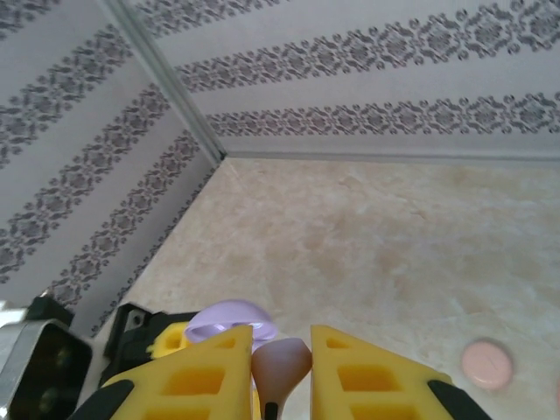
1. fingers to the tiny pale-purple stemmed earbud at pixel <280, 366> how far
Close to 0.006 m.
